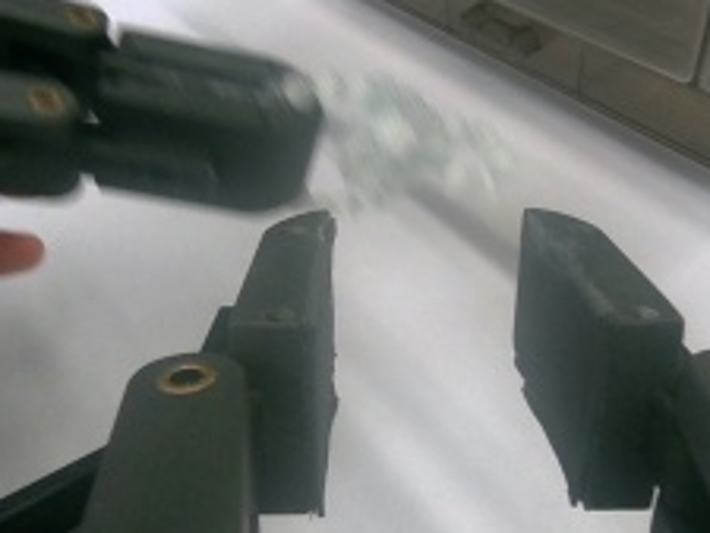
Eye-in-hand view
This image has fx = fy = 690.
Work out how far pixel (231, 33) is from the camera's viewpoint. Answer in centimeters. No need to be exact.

33 cm

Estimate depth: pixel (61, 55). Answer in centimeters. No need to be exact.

13 cm

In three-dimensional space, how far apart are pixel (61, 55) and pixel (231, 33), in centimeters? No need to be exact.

21 cm

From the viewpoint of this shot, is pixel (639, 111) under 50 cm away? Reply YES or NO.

YES

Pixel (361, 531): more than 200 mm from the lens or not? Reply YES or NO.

NO

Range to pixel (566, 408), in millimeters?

85 mm

